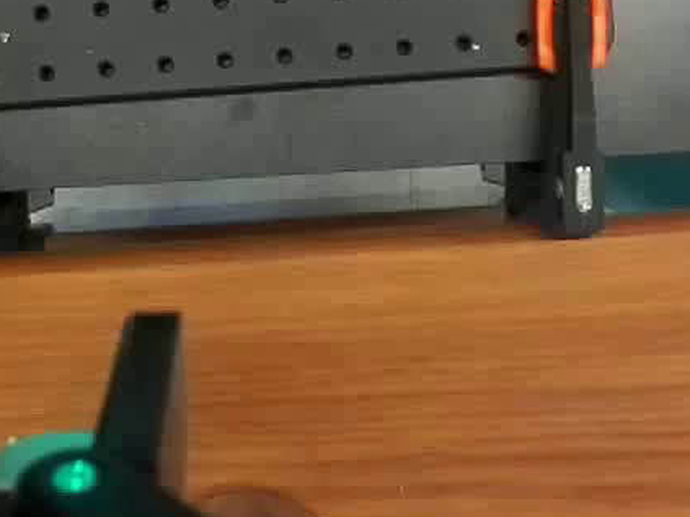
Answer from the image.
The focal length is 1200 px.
### Does the spot at pixel column 555, row 10 sit beyond the 290mm mark from the camera? Write 1 for yes and 0 for no.
1

### Tell me the distance from the viewpoint to the spot at pixel column 390, row 338. (in mm) Answer in a sentence.
The spot at pixel column 390, row 338 sits about 514mm away.

### Estimate the true distance between the spot at pixel column 390, row 338 and the spot at pixel column 69, row 31. (in mm) Answer in a sentence.
The distance is about 189mm.

### Say the depth of the spot at pixel column 516, row 372. (in mm) Tell me briefly.
Maybe 518mm.

### Guess how far the spot at pixel column 269, row 390 is from the lens. (in mm) Tell me briefly.
Close to 516mm.

### depth from camera for the spot at pixel column 69, row 31
(in mm) Tell me briefly.
Roughly 502mm.

### The spot at pixel column 80, row 320 is how far from the spot at pixel column 555, row 10? (in mm) Answer in a sentence.
They're about 240mm apart.

